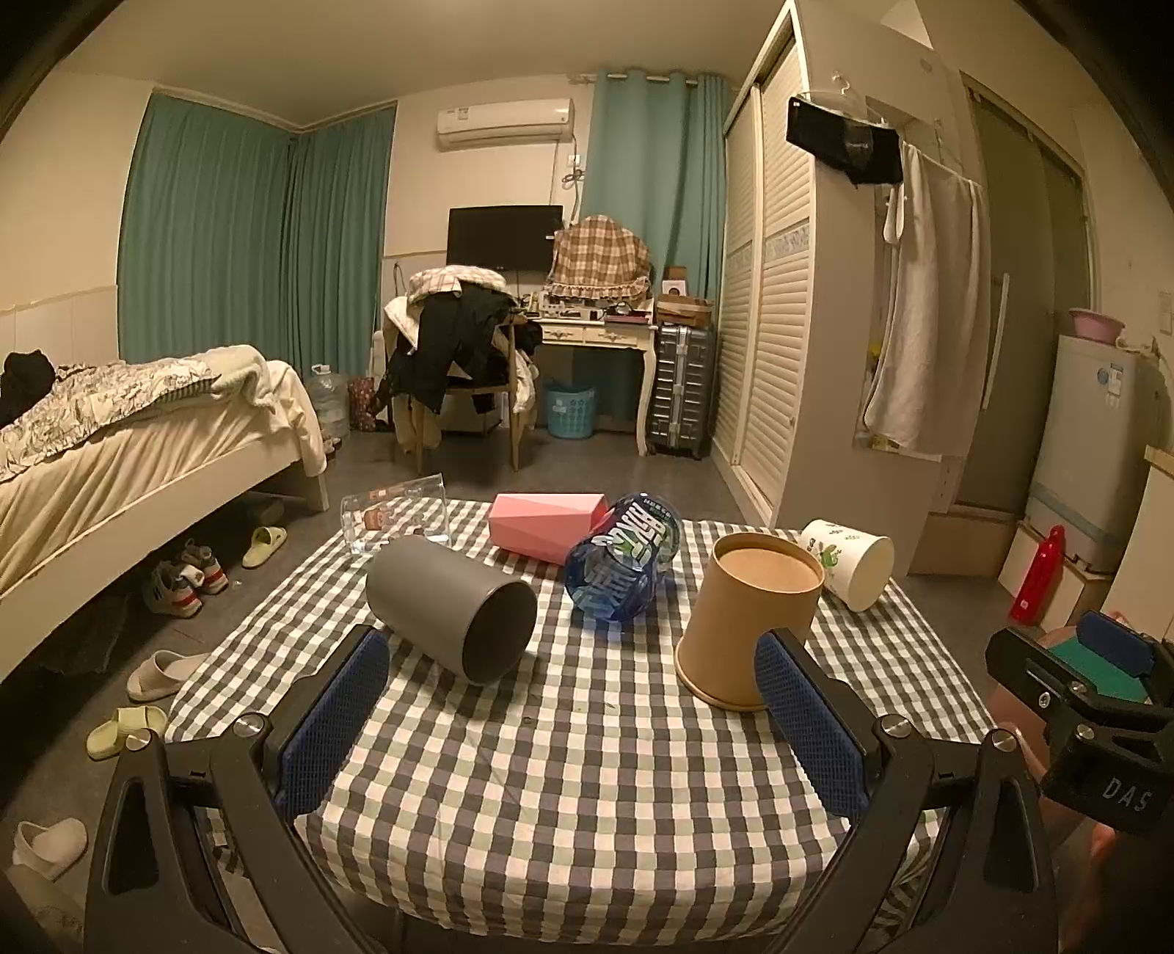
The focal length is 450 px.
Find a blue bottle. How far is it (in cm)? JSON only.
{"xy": [624, 558], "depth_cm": 29.8}
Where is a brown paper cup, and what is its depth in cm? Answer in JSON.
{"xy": [749, 621], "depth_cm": 22.9}
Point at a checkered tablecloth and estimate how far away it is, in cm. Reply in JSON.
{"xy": [588, 771], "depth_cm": 20.5}
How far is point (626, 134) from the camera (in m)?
2.086
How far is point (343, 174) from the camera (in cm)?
238.5
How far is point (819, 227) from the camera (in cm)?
94.7
